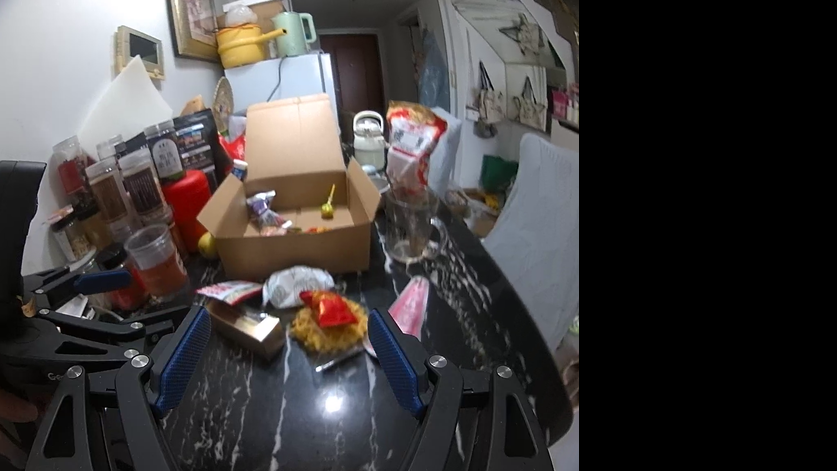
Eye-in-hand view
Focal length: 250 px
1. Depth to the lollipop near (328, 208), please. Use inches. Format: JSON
{"estimate_in": 21}
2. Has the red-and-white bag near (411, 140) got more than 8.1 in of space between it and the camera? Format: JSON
{"estimate": true}
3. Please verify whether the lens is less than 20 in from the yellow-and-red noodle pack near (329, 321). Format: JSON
{"estimate": true}
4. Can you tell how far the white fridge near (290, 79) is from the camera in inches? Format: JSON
{"estimate_in": 40}
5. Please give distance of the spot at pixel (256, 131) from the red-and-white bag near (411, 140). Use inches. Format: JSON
{"estimate_in": 15}
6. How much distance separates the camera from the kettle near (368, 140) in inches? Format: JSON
{"estimate_in": 28}
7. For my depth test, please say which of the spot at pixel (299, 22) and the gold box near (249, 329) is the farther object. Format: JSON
{"estimate": "spot at pixel (299, 22)"}
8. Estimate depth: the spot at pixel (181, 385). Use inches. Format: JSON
{"estimate_in": 3}
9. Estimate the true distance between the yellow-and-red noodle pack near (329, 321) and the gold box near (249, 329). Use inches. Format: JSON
{"estimate_in": 4}
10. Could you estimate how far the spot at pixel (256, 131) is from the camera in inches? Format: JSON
{"estimate_in": 24}
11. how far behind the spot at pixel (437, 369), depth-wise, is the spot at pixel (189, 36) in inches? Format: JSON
{"estimate_in": 25}
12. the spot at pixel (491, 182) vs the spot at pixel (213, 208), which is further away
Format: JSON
{"estimate": "spot at pixel (491, 182)"}
